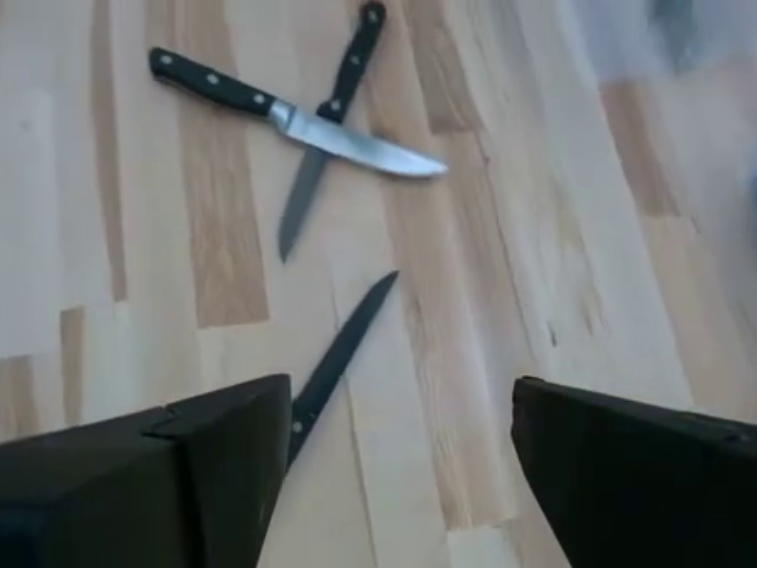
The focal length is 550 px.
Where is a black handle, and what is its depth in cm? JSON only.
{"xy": [174, 70], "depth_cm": 38.3}
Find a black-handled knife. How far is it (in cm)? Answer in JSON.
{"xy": [333, 110], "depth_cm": 39.1}
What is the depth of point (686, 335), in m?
0.366
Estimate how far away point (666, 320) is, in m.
0.368
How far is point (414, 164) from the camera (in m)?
0.384
